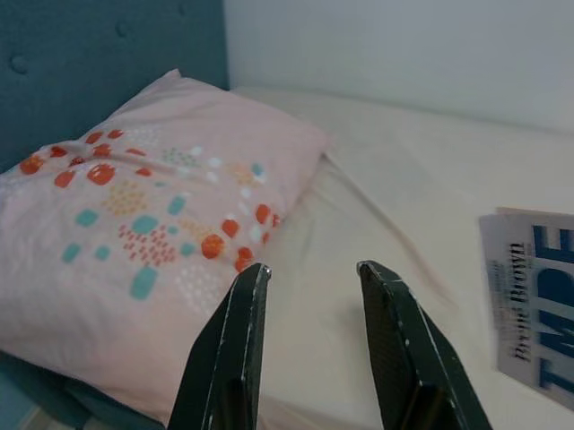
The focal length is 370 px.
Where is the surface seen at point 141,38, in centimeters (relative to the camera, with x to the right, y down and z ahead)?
(-29.6, -34.9, 72.2)

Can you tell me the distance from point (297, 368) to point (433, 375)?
1.359ft

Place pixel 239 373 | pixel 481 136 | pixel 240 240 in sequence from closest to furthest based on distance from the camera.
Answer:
pixel 239 373, pixel 240 240, pixel 481 136

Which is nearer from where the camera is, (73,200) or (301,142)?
(73,200)

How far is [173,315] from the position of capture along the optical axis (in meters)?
0.42

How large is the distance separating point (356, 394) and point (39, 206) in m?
0.45

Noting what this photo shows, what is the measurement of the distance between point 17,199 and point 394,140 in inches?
29.77

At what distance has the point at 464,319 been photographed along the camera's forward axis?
524 mm

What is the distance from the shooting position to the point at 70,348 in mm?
416

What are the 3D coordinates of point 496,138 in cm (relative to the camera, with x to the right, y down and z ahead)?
(52.4, -19.8, 94.3)

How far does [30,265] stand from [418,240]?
0.57 metres

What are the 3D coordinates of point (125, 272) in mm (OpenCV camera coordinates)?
(-192, 66, 425)

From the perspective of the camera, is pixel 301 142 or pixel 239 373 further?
pixel 301 142

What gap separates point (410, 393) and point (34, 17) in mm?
648

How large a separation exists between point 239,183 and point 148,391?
0.31 meters

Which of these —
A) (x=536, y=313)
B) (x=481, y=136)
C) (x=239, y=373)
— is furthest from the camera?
(x=481, y=136)

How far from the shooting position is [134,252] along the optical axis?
0.44 meters

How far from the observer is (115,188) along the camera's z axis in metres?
0.49

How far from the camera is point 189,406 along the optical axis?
64 millimetres

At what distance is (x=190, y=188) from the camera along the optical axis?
20.45 inches

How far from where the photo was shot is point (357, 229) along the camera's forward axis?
661mm

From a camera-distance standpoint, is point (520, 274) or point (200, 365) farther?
point (520, 274)

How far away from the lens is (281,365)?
45.5cm
